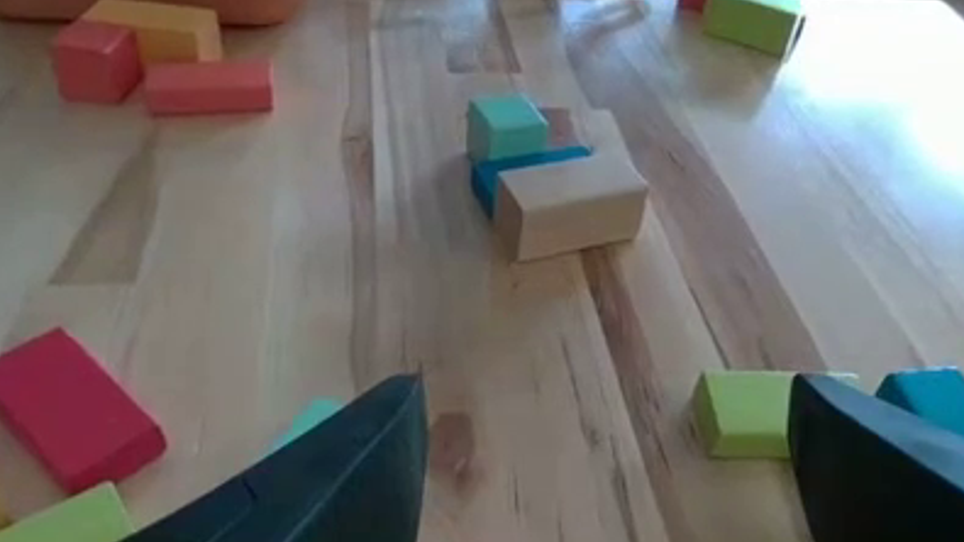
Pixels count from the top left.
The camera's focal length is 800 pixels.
The tan block seen at (x=572, y=203) sits 9 inches from the gripper's fingertips.
The red block seen at (x=74, y=416) lies to the gripper's left.
The red block seen at (x=74, y=416) lies ahead of the gripper tips, along the gripper axis, by 5 inches.
